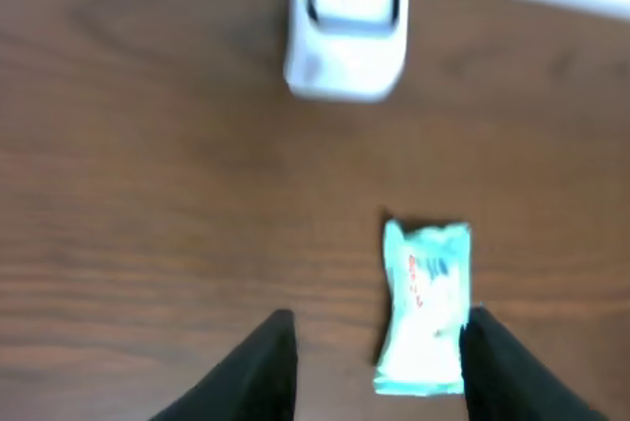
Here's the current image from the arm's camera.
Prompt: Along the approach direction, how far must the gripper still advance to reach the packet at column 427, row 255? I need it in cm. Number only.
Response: 20.9

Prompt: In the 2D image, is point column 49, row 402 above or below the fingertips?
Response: below

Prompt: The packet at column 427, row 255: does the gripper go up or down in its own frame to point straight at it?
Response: down

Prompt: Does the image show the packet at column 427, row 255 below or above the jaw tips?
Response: above

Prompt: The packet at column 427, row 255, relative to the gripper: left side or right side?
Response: right

